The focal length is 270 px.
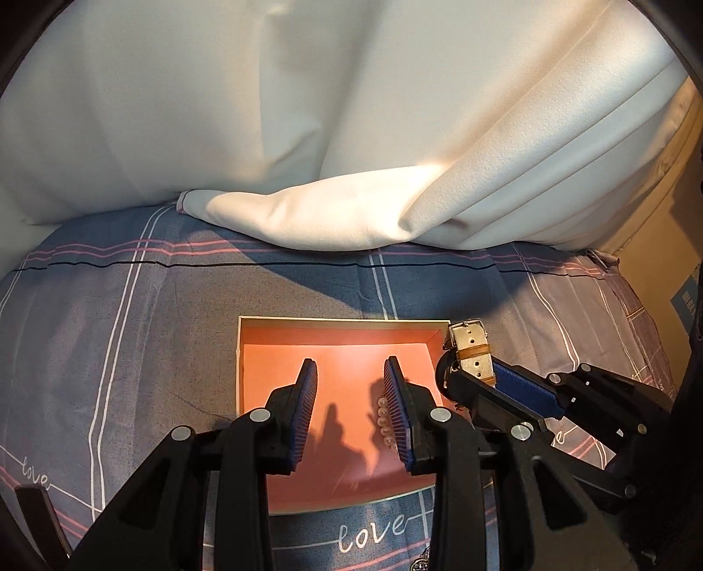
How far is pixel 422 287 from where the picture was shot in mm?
334

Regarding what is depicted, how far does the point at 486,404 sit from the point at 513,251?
436mm

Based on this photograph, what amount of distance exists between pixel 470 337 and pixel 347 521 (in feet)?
0.587

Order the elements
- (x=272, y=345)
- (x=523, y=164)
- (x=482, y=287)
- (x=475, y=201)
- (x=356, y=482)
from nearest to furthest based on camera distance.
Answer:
(x=523, y=164) → (x=475, y=201) → (x=356, y=482) → (x=272, y=345) → (x=482, y=287)

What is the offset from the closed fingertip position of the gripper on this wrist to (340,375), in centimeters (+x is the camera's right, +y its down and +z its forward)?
(-1.1, 4.0, 11.6)

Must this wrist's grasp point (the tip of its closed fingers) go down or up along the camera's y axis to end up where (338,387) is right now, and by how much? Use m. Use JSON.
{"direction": "down", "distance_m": 0.050}

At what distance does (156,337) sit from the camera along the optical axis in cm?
21.8

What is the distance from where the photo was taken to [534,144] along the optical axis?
113mm

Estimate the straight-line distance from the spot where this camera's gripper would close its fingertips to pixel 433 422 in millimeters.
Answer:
61

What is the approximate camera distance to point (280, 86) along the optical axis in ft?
0.669

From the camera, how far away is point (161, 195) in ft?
0.931

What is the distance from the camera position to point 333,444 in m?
0.207

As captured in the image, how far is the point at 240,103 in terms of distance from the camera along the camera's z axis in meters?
0.197

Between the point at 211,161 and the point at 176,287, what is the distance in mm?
148

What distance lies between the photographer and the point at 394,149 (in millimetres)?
225

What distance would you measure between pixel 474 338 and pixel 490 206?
163mm

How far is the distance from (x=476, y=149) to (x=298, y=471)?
271 mm

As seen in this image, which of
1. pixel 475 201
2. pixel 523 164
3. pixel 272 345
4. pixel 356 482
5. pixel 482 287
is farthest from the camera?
pixel 482 287

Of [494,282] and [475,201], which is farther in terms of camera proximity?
[494,282]

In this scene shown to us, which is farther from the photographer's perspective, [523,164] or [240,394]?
[240,394]

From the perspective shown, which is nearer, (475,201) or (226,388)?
(475,201)

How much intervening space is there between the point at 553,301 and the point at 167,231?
625mm

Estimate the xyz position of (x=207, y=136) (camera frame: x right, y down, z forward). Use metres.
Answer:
(-0.148, -0.163, 0.212)

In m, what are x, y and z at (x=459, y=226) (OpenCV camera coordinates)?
(0.113, -0.073, 0.261)

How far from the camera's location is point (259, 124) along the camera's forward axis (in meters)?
0.235

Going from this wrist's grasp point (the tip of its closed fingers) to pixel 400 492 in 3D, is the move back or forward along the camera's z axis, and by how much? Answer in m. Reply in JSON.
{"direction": "forward", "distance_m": 0.027}

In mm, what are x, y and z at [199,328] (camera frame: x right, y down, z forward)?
(-151, 33, 236)
